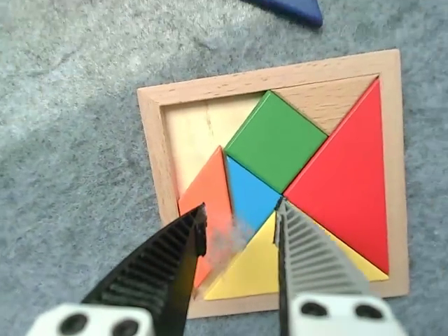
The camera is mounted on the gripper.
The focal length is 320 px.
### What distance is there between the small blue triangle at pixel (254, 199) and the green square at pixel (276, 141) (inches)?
approx. 1.2 inches

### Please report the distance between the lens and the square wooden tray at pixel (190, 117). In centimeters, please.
approx. 15.5 centimeters

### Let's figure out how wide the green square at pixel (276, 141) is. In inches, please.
approx. 1.4 inches

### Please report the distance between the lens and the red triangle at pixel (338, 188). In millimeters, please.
approx. 151 millimeters

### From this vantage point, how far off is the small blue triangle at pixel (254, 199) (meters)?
approx. 0.154 meters

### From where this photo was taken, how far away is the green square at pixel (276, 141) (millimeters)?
approx. 148 millimeters

